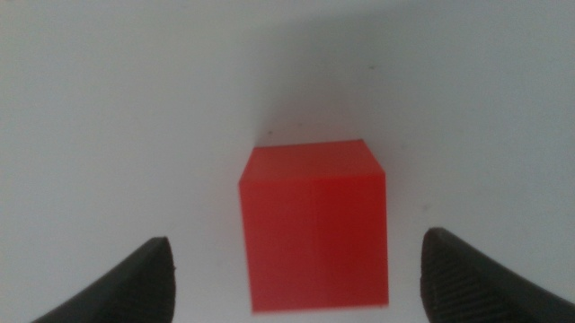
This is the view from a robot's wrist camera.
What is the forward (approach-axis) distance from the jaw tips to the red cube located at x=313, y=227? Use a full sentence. Along where the gripper points, the separation between its tips and the red cube located at x=313, y=227 is 2.1cm.
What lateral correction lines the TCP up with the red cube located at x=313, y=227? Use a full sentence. With respect to the gripper tips, the lateral displacement of the red cube located at x=313, y=227 is 0.4cm to the right.
